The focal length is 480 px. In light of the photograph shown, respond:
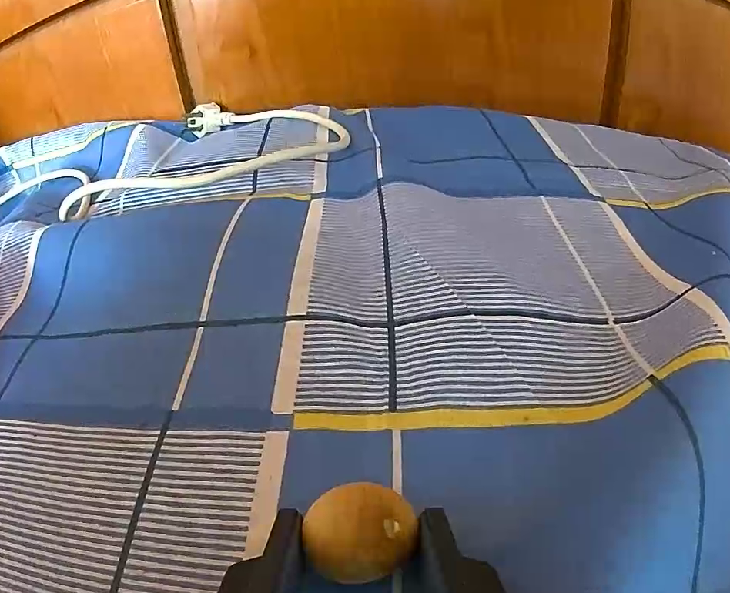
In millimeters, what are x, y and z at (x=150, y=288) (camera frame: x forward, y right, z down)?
(211, -102, -7)

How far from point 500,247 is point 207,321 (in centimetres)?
13.8

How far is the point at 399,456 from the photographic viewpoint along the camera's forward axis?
0.136 metres

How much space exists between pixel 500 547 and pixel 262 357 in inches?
4.23

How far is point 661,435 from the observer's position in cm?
12.2

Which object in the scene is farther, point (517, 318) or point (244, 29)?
point (244, 29)

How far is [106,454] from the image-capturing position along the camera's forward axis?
139mm

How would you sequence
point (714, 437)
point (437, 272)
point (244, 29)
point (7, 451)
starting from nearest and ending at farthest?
point (714, 437) < point (7, 451) < point (437, 272) < point (244, 29)

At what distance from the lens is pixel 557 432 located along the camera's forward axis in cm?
13.7

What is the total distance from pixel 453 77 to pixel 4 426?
408 millimetres

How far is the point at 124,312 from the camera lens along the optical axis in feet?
0.656

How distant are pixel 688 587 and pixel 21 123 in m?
0.593

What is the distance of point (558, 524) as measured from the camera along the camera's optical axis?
4.37 inches

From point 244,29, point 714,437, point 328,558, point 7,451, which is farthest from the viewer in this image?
point 244,29

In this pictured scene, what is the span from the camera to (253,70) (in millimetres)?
380

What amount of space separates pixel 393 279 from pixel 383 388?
0.201 ft

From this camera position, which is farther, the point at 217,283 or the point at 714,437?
the point at 217,283

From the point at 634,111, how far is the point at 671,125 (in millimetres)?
48

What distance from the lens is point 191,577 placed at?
0.105m

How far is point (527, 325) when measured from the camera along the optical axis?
0.179 meters

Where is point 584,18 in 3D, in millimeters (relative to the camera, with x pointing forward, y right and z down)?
(340, 190, -261)

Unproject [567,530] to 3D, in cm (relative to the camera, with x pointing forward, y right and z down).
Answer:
(10.9, 5.6, 6.1)

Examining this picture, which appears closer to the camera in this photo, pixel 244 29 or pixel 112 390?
pixel 112 390
